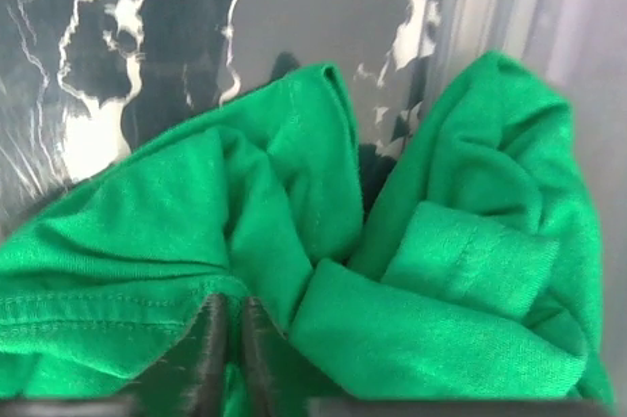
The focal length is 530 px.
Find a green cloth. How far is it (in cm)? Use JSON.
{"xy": [465, 289], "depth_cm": 13.4}
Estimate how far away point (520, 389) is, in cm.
12.7
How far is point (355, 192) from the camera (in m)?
0.157
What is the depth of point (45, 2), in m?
0.145
